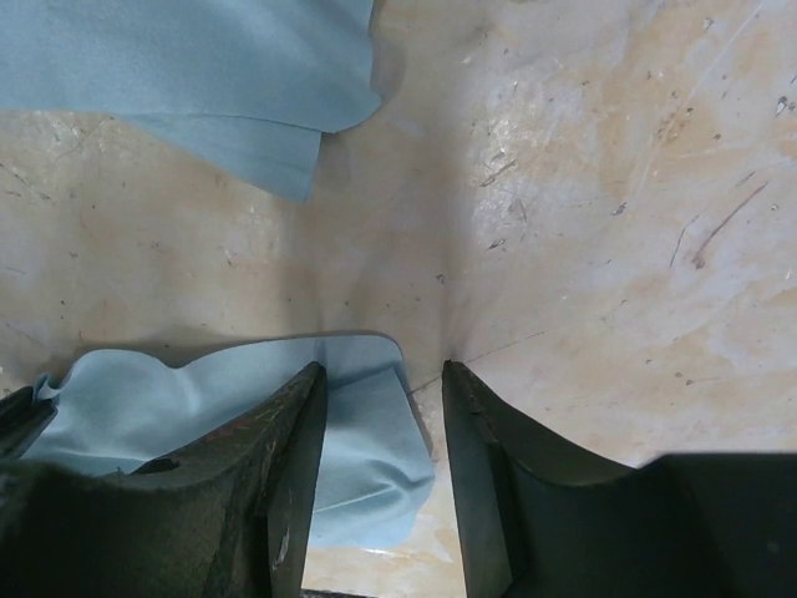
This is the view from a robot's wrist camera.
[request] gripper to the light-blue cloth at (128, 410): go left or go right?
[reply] Left.
